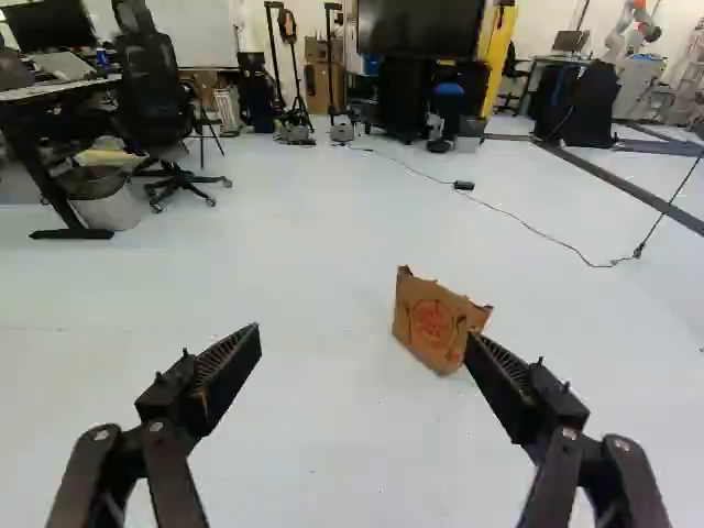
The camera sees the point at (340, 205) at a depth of 2.13 metres.
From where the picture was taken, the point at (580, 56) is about 4.45 metres away.
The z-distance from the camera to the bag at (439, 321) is 1.00 metres.
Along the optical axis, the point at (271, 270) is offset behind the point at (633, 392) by 0.49 metres.
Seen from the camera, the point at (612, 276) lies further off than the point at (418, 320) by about 0.47 metres.
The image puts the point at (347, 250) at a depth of 1.67 metres.
